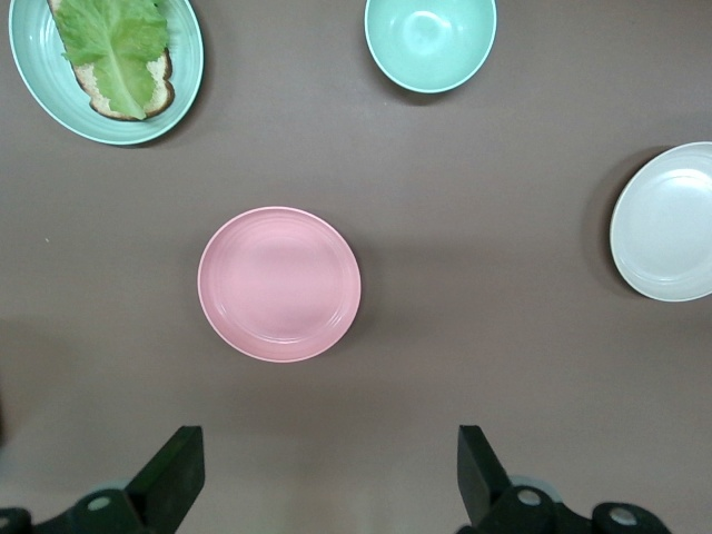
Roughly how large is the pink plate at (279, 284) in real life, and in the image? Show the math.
Real size ≈ 19.9 cm
Edges: (197, 284), (361, 284)
Size in pixels = 361 - 197 = 164 px
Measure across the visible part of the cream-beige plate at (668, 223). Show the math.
Real size ≈ 18.4 cm
Edges: (660, 154), (660, 300)
Size in pixels = 300 - 154 = 146 px
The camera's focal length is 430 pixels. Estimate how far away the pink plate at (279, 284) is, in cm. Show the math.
Depth = focal length × real size / size in pixels = 430 × 19.9 / 164 = 52.2 cm
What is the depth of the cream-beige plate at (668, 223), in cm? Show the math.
Depth = focal length × real size / size in pixels = 430 × 18.4 / 146 = 54.2 cm
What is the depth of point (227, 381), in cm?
58.4
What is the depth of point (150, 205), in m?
0.523
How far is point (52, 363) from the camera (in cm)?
57.0
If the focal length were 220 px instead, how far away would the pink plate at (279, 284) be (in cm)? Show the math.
Depth = focal length × real size / size in pixels = 220 × 19.9 / 164 = 26.7 cm
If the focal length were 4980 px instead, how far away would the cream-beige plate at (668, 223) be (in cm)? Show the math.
Depth = focal length × real size / size in pixels = 4980 × 18.4 / 146 = 627.6 cm
